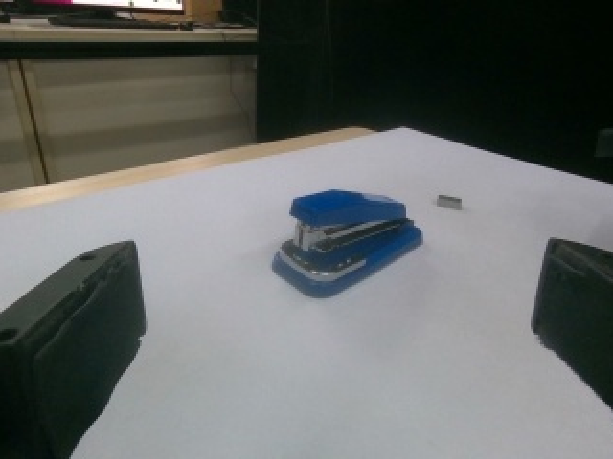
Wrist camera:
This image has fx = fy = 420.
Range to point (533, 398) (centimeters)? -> The camera is 22.5 centimeters from point (533, 398).
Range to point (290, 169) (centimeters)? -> The camera is 50.8 centimeters from point (290, 169).
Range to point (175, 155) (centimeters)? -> The camera is 169.7 centimeters from point (175, 155).
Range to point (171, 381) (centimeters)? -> The camera is 21.5 centimeters from point (171, 381).
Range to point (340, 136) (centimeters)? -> The camera is 70.2 centimeters from point (340, 136).
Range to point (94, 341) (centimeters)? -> The camera is 6.8 centimeters from point (94, 341).
